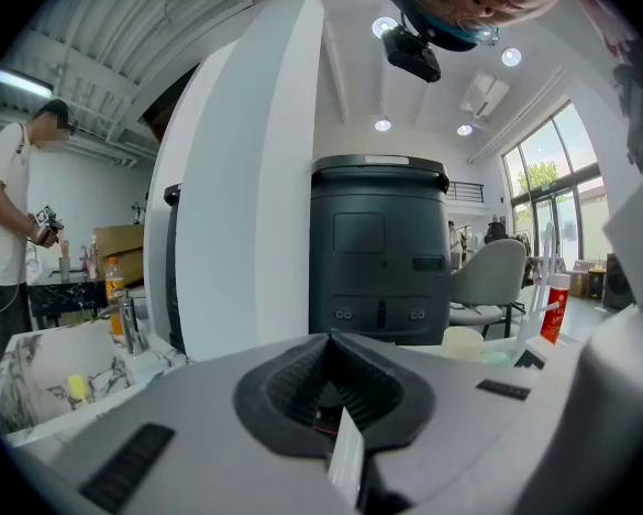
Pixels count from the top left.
Need depth of pixel (466, 203) from the camera.
A: 1461.5cm B: 992.9cm C: 674.6cm D: 458.3cm
D: 458.3cm
Need depth of pixel (450, 159) from the camera.
A: 609.9cm B: 430.7cm
B: 430.7cm
Need depth of pixel (476, 315) from the camera.
A: 431.0cm B: 224.0cm C: 60.6cm D: 116.5cm
C: 60.6cm
Need depth of pixel (220, 185) from the camera.
A: 36.7cm B: 23.6cm
B: 23.6cm
Need depth of pixel (231, 265) from the camera.
A: 14.4cm B: 23.2cm C: 37.2cm
B: 23.2cm
